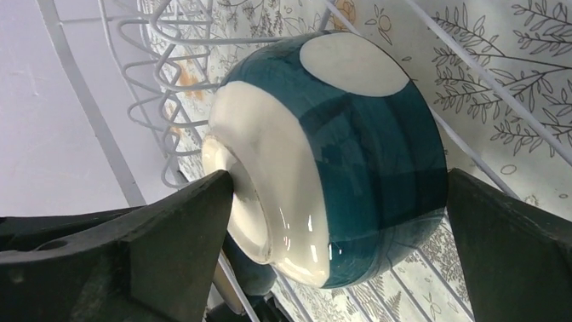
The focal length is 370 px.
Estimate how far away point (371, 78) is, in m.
0.132
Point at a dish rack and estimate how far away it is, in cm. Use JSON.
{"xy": [178, 39], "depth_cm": 38.9}
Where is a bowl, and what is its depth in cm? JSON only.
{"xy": [323, 140], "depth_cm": 11.7}
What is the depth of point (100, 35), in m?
0.518
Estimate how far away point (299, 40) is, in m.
0.148
